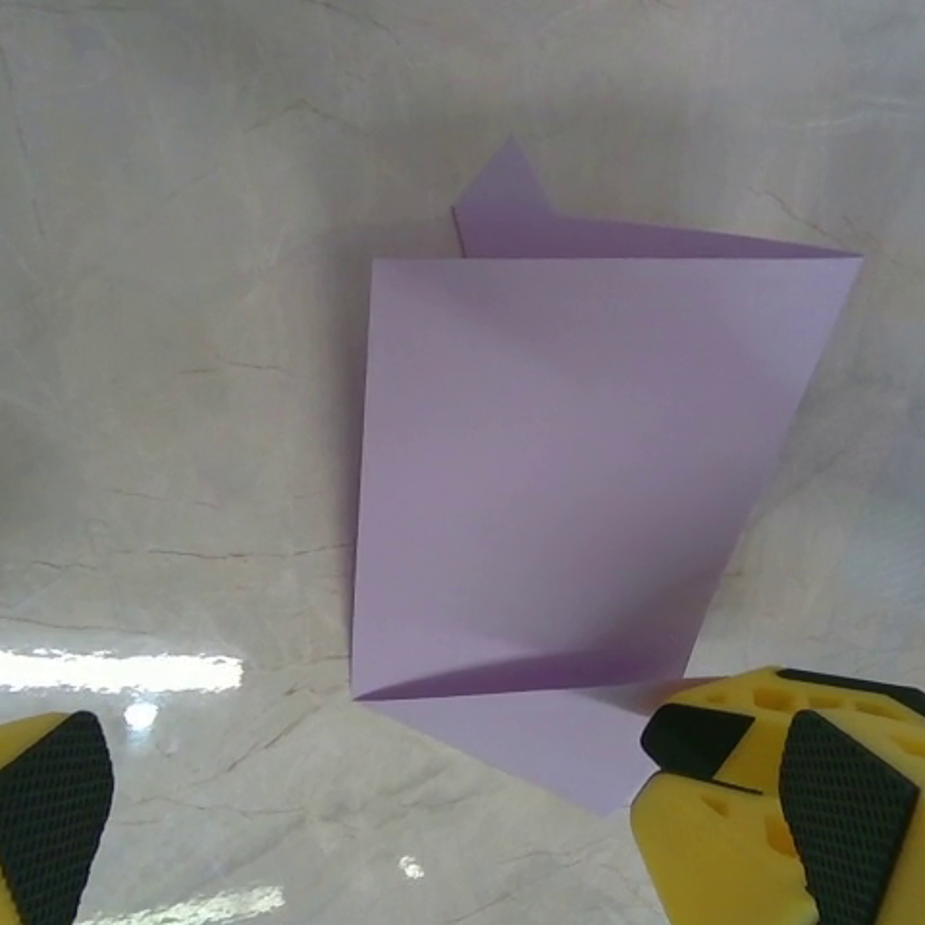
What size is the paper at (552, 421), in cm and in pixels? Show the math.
Real size: about 12.9 cm
Edge pixels: (426, 730), (633, 226)
Apparent size = sqrt((633 - 426)^2 + (730 - 226)^2) = 545 px
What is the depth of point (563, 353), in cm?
13.9
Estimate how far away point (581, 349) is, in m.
0.14
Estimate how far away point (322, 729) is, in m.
0.16
